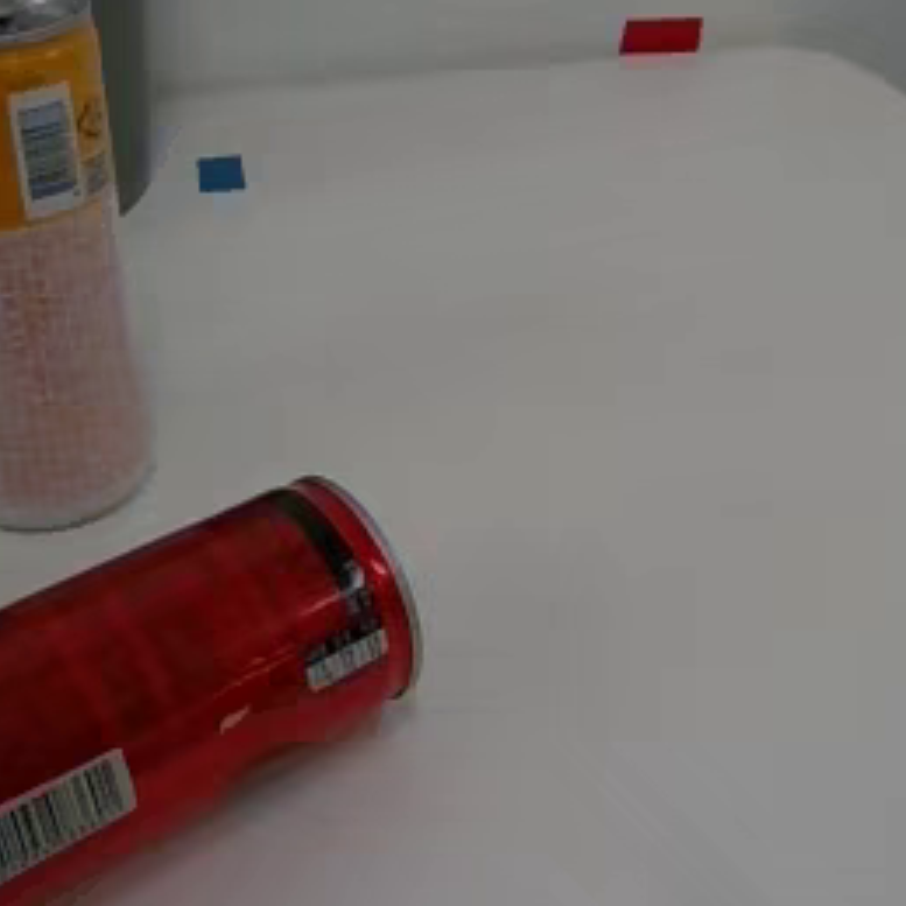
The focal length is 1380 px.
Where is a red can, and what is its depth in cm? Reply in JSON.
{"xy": [99, 718], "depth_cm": 24.2}
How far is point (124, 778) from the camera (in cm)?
24.3
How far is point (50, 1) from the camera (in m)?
0.332
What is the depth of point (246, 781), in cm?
28.6
